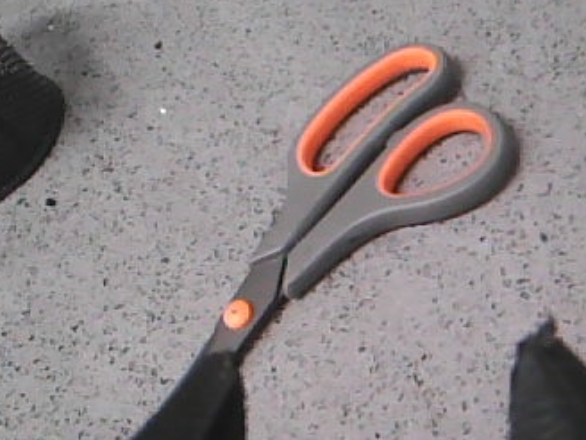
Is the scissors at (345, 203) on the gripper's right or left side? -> Left.
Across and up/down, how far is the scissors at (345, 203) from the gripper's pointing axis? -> Left 1.0 cm; down 4.4 cm.
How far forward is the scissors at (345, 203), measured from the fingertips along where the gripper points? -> Around 17.7 cm.
